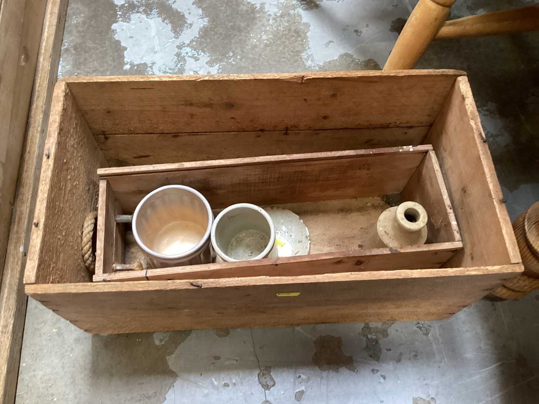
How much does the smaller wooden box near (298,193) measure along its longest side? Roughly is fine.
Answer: 57 cm
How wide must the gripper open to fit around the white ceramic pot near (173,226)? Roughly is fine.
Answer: 13 cm
